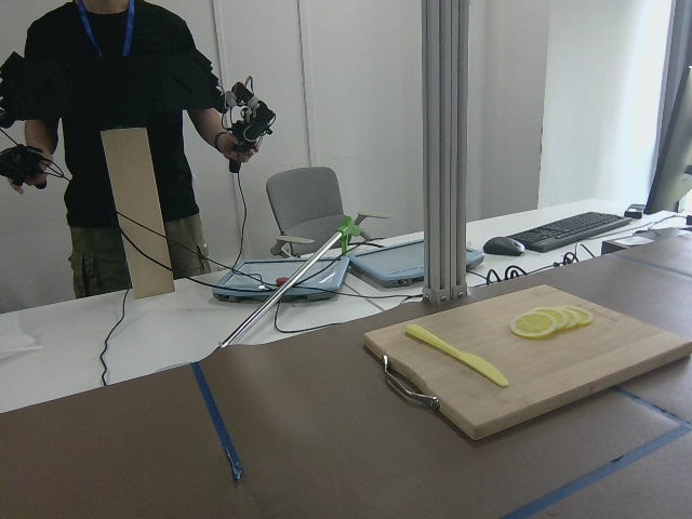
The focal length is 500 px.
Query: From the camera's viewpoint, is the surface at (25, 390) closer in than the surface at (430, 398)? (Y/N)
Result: N
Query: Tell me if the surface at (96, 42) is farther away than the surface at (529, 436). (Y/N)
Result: Y
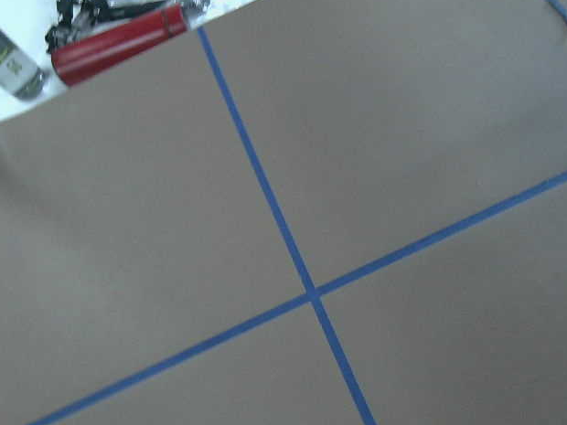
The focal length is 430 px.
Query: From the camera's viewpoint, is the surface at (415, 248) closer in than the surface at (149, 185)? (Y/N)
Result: Y
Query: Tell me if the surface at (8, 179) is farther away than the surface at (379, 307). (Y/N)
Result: Y
